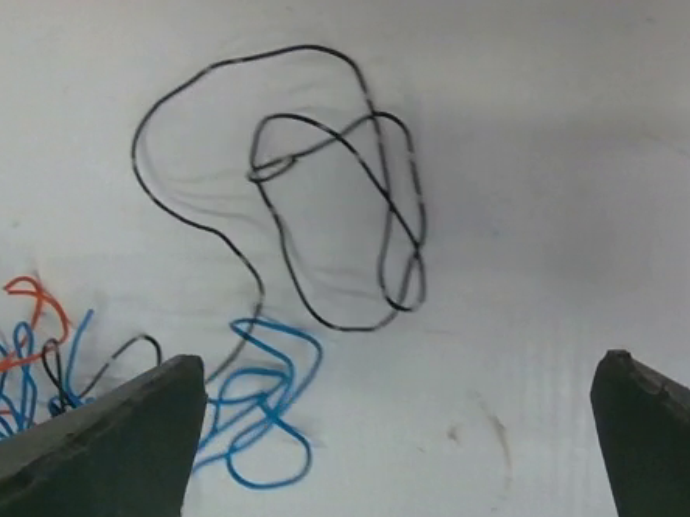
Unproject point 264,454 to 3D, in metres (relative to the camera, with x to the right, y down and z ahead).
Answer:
(-0.030, 0.072, 0.247)

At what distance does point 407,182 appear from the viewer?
208 mm

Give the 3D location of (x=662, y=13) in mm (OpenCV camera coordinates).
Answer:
(84, -66, 173)

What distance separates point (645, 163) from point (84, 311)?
0.205 m

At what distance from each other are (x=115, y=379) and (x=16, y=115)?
0.340 feet

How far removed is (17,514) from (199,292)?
0.165m

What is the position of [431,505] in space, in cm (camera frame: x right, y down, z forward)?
(2.9, 8.6, 22.8)

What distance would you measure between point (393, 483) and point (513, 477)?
4.2 cm

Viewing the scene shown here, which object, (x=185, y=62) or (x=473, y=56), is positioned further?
(x=185, y=62)

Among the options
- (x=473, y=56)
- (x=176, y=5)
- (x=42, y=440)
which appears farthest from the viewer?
(x=176, y=5)

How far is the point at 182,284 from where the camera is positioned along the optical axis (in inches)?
9.62

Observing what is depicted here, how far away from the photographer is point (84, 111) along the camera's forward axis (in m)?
0.244

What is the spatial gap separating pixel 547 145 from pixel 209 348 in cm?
13.8

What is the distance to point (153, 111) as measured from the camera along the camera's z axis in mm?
232

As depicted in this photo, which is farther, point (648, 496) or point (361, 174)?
point (361, 174)

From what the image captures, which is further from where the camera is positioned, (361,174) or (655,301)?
(361,174)

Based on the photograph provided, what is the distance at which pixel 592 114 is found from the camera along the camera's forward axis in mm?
184

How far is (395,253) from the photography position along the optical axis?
0.702 feet

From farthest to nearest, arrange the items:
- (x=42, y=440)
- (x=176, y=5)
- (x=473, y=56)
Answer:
(x=176, y=5) → (x=473, y=56) → (x=42, y=440)

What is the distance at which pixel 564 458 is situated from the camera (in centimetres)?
20.8

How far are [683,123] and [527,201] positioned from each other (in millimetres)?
47

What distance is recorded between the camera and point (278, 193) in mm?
224

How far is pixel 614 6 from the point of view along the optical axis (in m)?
0.177
